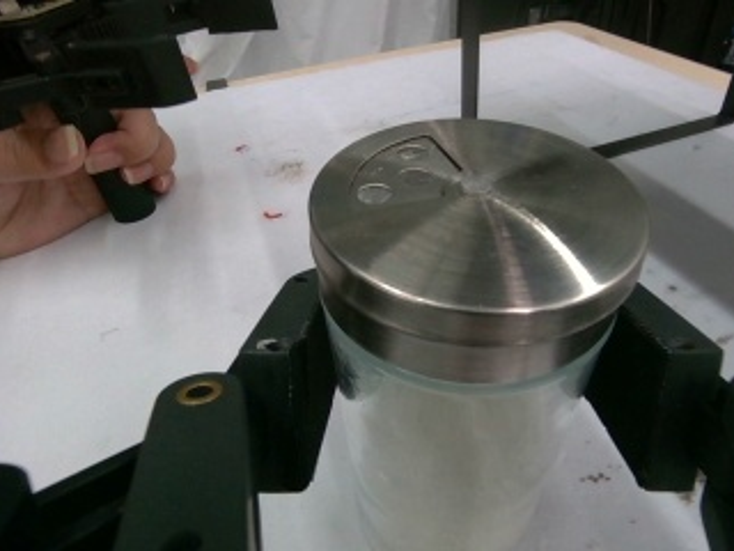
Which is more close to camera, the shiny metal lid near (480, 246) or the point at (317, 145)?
The shiny metal lid near (480, 246) is in front.

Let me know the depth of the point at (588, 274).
Somewhere near 4.9 cm.

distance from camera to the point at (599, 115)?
About 35.1 cm.

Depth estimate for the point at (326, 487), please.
Around 16.3 cm.

